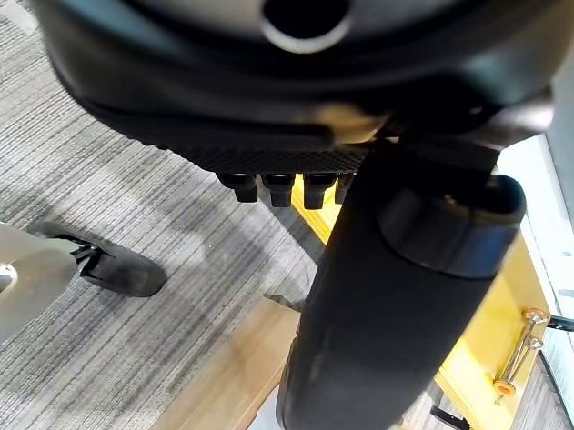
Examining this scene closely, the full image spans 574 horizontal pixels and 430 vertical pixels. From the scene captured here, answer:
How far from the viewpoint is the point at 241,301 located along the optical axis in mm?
561

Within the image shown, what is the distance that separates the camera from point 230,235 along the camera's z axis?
559 millimetres

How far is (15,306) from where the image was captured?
247mm

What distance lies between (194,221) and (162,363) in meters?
0.262

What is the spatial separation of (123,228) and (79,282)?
10.6 cm

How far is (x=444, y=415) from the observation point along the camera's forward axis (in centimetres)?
83.5

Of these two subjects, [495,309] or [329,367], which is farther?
[495,309]

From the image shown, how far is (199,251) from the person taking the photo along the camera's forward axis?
533 mm

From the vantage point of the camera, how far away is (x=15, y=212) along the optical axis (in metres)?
0.439

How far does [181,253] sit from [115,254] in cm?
10.3

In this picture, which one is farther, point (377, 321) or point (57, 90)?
point (57, 90)

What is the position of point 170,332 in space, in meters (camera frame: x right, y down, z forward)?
(-0.212, 0.216, 0.503)

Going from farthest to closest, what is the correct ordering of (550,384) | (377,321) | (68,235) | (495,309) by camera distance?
(550,384) > (495,309) > (68,235) > (377,321)

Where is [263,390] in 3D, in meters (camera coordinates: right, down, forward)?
(-0.032, 0.234, 0.357)

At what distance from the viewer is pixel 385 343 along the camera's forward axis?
2.40 inches

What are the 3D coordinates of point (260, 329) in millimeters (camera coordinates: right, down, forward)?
(-47, 206, 484)

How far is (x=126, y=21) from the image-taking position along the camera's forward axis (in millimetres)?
43

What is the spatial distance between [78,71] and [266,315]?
19.81 inches

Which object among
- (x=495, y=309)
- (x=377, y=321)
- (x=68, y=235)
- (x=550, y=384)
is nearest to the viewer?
(x=377, y=321)

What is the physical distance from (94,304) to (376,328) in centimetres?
53.9

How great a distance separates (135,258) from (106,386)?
21.6 centimetres

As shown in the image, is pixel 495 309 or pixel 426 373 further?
pixel 495 309

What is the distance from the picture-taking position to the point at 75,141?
18.71 inches
